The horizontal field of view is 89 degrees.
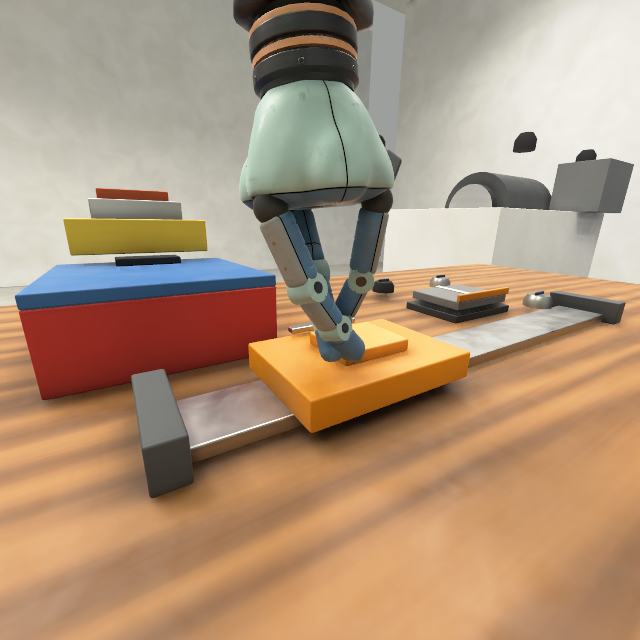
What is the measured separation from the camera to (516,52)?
396.0cm

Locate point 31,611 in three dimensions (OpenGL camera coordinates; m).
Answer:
(-0.116, -0.117, -0.131)

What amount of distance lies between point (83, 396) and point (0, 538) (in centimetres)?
14.3

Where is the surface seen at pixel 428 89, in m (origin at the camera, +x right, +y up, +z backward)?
(1.677, 3.563, -5.051)

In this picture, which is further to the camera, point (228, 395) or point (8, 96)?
point (8, 96)

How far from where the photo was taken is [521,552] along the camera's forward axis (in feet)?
0.52

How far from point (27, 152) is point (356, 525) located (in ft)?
19.20

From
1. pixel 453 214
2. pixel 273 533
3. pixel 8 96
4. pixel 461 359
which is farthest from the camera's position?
pixel 8 96

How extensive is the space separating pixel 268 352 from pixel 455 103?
5.79 metres

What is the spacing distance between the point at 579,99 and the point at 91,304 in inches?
196.63

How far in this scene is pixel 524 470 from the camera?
21.1 centimetres

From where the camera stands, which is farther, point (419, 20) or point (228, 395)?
point (419, 20)

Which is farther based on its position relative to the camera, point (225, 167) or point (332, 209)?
point (332, 209)

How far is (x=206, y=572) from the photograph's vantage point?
147 millimetres

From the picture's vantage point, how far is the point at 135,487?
0.19 meters

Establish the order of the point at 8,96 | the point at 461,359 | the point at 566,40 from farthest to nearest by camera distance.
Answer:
1. the point at 8,96
2. the point at 566,40
3. the point at 461,359

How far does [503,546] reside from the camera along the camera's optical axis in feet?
0.53

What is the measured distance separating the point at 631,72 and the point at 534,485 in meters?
4.81

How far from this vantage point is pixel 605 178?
182.3 cm

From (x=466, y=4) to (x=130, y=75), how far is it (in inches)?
182.42

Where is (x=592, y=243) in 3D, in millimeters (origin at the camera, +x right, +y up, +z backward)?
(1816, 510, -2178)

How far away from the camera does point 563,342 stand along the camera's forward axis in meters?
0.44

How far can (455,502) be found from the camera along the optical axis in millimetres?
186
